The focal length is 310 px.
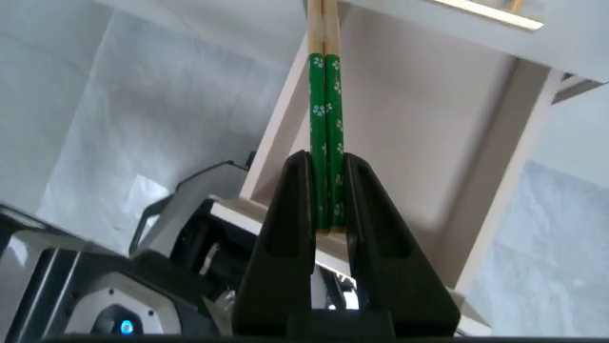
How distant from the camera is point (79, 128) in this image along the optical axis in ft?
3.800

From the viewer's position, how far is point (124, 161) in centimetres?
113.0

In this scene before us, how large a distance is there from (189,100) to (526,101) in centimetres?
96.6

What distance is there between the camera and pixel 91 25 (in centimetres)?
105.3

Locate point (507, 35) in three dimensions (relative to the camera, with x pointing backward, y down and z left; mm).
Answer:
(-379, -165, -253)

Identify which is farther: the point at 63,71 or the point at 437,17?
the point at 63,71

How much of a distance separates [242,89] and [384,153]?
621 mm

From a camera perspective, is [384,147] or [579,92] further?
[384,147]

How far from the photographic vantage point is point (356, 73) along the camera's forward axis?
2.023 feet

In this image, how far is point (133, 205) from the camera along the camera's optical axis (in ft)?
3.702

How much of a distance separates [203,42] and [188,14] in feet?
1.108

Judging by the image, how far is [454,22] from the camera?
39.2 centimetres

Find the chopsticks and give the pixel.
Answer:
(324,143)

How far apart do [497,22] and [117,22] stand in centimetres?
123.2

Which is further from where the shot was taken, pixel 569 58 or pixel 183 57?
pixel 183 57

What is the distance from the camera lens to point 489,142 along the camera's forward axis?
0.531m

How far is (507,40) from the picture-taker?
38.8cm

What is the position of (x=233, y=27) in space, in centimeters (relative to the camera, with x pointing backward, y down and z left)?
(-71.4, -32.9, 15.8)
